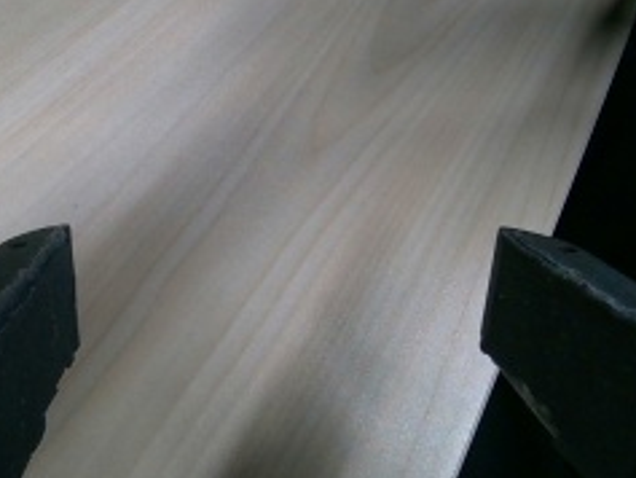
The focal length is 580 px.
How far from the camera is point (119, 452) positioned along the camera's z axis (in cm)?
12.0

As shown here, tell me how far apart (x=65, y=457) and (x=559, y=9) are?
8.71 inches

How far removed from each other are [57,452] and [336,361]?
0.07 m

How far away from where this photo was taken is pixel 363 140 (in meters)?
0.18

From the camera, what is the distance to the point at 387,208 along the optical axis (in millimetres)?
166

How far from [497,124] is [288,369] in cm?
10.6

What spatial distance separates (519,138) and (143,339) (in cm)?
13.0

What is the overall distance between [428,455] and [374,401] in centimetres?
1.6

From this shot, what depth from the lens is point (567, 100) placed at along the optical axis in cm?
20.4

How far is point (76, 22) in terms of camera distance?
17.2 cm

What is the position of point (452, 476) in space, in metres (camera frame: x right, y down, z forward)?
(0.029, 0.053, 0.136)

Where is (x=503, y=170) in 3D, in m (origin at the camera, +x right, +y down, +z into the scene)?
(0.054, -0.021, 0.183)

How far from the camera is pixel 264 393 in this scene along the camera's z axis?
0.13 meters

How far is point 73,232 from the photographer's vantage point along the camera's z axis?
0.459 feet

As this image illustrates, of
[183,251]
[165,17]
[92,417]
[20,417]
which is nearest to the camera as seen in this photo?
[20,417]

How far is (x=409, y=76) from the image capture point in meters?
0.19

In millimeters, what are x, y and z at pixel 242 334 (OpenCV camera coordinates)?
(-18, 23, 139)

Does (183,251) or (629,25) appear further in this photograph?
(629,25)

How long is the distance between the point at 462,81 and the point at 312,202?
0.239 ft

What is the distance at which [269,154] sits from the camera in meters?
0.17

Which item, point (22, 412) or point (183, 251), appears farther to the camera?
point (183, 251)

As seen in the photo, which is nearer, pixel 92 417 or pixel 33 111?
pixel 92 417

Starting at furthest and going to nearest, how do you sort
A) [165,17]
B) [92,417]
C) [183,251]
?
[165,17]
[183,251]
[92,417]
